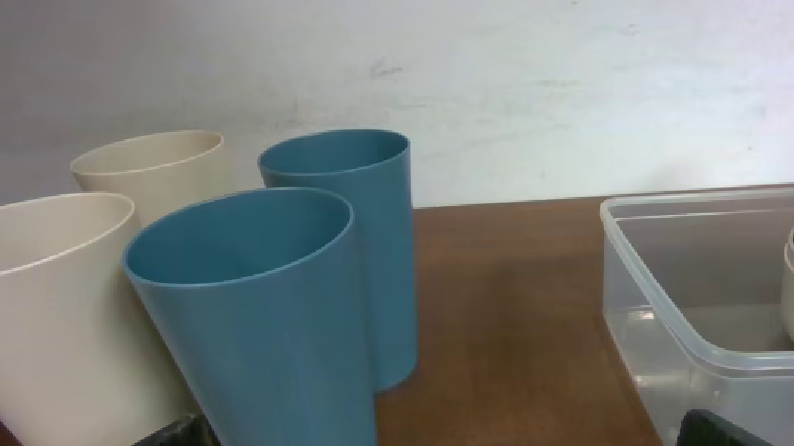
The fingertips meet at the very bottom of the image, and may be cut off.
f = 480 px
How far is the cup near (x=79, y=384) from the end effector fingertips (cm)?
22.1 centimeters

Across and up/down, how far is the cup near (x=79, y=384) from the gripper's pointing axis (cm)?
17.6 centimeters to the left; 7.8 centimeters down

